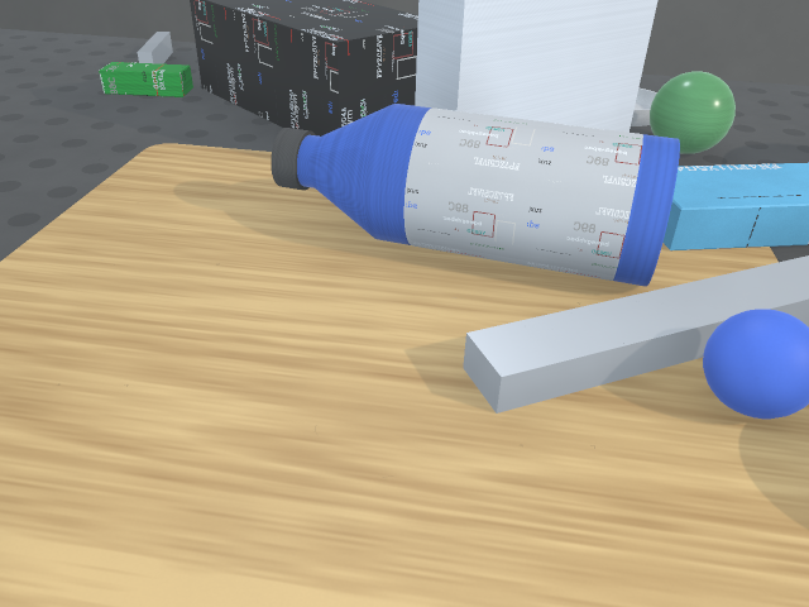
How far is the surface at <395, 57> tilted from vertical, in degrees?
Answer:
~0°
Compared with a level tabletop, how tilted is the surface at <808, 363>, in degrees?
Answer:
~52°
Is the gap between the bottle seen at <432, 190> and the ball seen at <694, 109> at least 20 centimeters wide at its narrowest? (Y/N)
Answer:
N
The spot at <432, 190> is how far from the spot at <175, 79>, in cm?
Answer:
~32 centimeters
